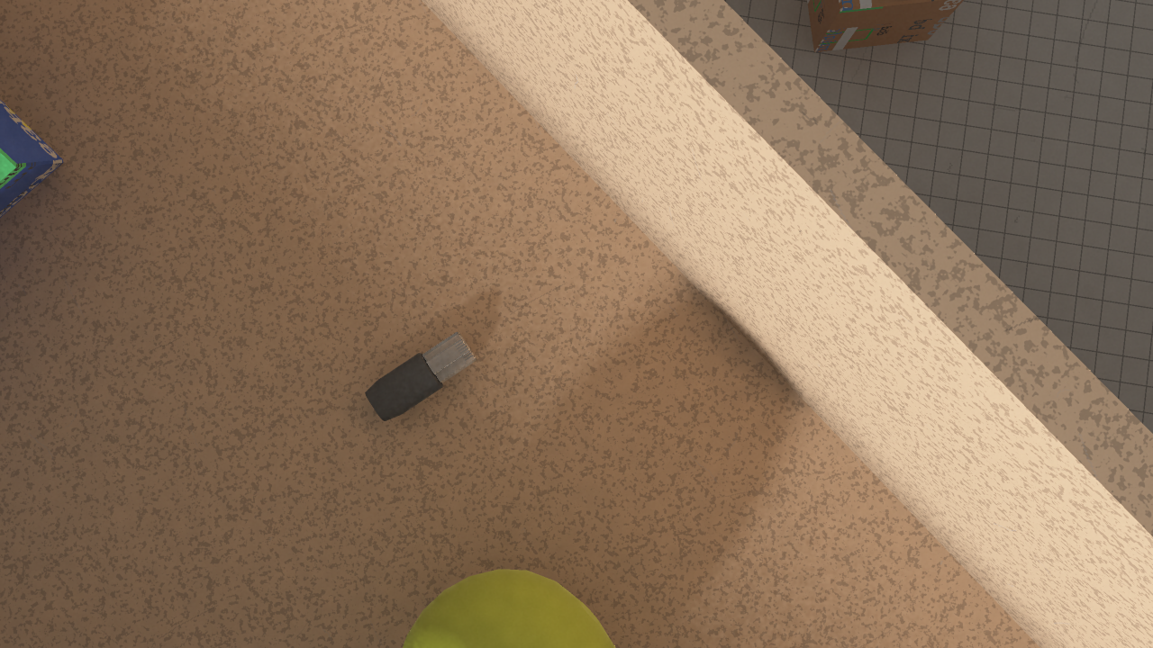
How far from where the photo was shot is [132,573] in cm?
34.8

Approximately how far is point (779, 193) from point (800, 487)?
17.0 cm

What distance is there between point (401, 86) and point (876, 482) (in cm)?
22.4

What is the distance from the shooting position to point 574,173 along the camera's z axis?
36.2 centimetres

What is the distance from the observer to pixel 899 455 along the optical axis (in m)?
0.30

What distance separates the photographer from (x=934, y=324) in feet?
0.63

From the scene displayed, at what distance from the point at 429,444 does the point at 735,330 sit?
0.12m

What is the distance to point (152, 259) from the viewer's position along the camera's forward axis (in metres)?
0.36

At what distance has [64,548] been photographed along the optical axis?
34.9 centimetres

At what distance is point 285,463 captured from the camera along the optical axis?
13.85 inches

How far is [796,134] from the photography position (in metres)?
0.19

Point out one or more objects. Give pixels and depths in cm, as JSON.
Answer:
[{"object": "plug", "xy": [419, 377], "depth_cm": 34.2}]

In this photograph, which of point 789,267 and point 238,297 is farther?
point 238,297

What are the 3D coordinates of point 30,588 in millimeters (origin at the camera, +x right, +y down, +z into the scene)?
(-193, 93, 348)

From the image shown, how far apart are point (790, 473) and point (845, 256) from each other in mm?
162

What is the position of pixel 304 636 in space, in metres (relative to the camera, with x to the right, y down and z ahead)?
(-0.095, 0.110, 0.346)

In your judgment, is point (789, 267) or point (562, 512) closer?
point (789, 267)

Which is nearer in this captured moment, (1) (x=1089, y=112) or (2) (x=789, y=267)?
(2) (x=789, y=267)
